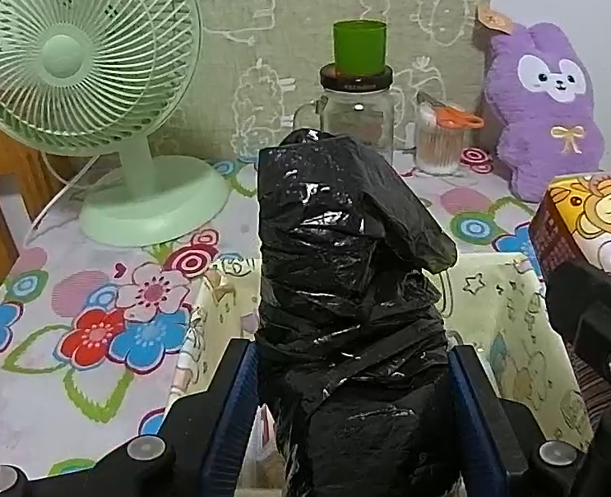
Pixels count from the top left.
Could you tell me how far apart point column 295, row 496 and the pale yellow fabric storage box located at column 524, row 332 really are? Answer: Approximately 21.6 cm
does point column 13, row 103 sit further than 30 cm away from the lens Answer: Yes
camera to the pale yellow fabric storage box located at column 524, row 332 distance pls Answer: Approximately 26.7 cm
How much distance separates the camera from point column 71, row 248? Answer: Approximately 48.9 cm
